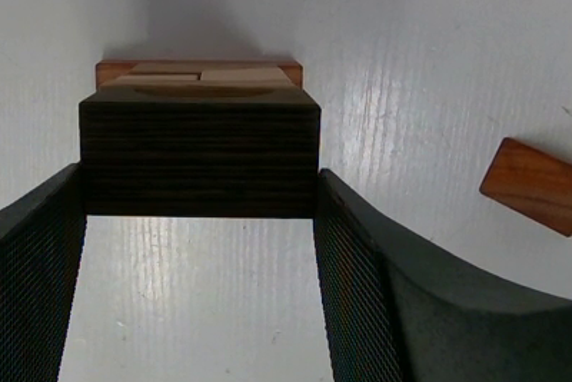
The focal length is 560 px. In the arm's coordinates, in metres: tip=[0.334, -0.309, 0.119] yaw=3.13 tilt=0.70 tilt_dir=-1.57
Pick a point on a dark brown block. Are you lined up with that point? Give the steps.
Dark brown block: at (165, 150)
Going straight down, the gripper lands at: (200, 178)
Error right in the image ≈ -0.008 m
Error up in the image ≈ 0.011 m
Image right, in the arm's axes = (cos(yaw), sin(yaw)) = (cos(3.13), sin(3.13)) = (-1.000, 0.012)
Image up, in the arm's axes = (-sin(yaw), cos(yaw)) = (-0.012, -1.000)
Move = error right × image right + error up × image up = -0.008 × (-1.000, 0.012) + 0.011 × (-0.012, -1.000) = (0.008, -0.011) m
Target = tip + move = (0.334, -0.309) + (0.008, -0.011) = (0.342, -0.320) m
Distance to move = √(0.008² + (-0.011)²) = 0.014 m
Lined up (within 0.02 m)? 0.014 < 0.02, so yes
